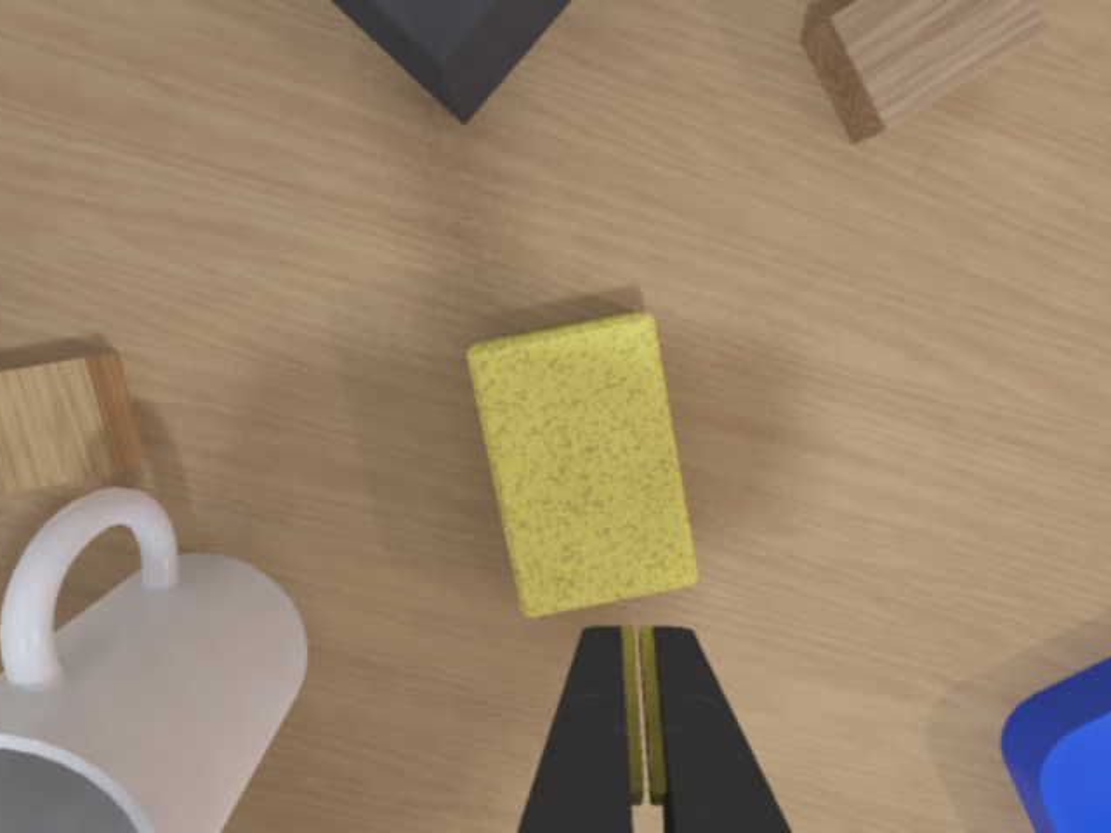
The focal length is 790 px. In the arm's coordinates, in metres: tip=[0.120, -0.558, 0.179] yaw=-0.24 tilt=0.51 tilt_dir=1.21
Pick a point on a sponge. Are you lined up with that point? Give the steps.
Sponge: at (584, 462)
Going straight down, the gripper lands at: (585, 466)
Gap right in the picture ≈ 0.000 m
Gap up in the picture ≈ 0.001 m
Picture right, in the arm's axes = (cos(yaw), sin(yaw)) = (cos(-0.24), sin(-0.24)) = (0.971, -0.238)
Picture up, in the arm's axes = (-sin(yaw), cos(yaw)) = (0.238, 0.971)
Move = gap right × picture right + gap up × picture up = 0.000 × (0.971, -0.238) + 0.001 × (0.238, 0.971) = (0.000, 0.001) m
New position = tip + move = (0.120, -0.558) + (0.000, 0.001) = (0.120, -0.557) m
Distance to move = √(0.000² + 0.001²) = 0.001 m
Lined up (within 0.02 m)? 0.001 < 0.02, so yes
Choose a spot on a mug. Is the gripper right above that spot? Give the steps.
Mug: at (113, 701)
Going straight down, the gripper lands at: (585, 466)
Gap right in the picture ≈ -0.114 m
Gap up in the picture ≈ -0.040 m
Picture right, in the arm's axes = (cos(yaw), sin(yaw)) = (cos(-0.24), sin(-0.24)) = (0.971, -0.238)
Picture up, in the arm's axes = (-sin(yaw), cos(yaw)) = (0.238, 0.971)
Move = gap right × picture right + gap up × picture up = -0.114 × (0.971, -0.238) + (-0.040) × (0.238, 0.971) = (-0.120, -0.012) m
New position = tip + move = (0.120, -0.558) + (-0.120, -0.012) = (0.000, -0.570) m
Distance to move = √((-0.120)² + (-0.012)²) = 0.121 m
Lined up (within 0.02 m)? 0.121 ≥ 0.02, so no
